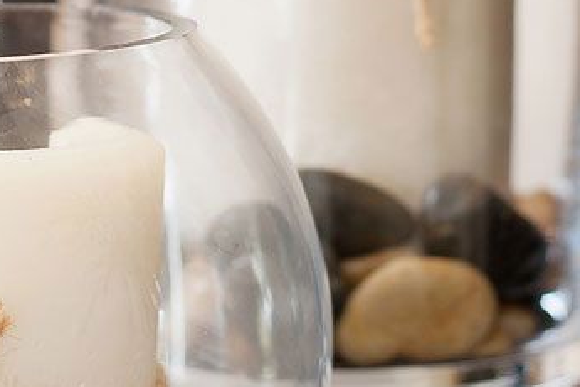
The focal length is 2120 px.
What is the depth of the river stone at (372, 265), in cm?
59.5
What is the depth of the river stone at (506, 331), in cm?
61.3
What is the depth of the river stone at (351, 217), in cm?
59.3
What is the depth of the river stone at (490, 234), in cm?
60.8
